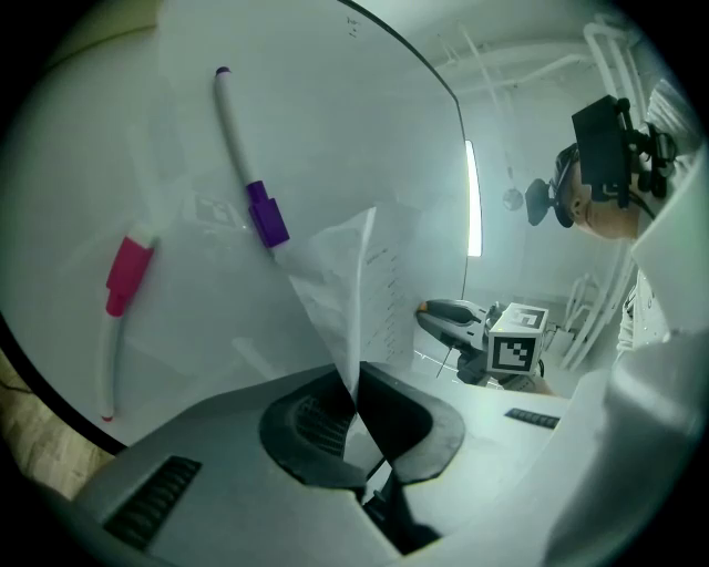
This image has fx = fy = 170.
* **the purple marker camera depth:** 8.4 centimetres
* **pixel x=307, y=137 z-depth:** 10.1 centimetres
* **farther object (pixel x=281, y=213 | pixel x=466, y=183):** pixel x=466, y=183
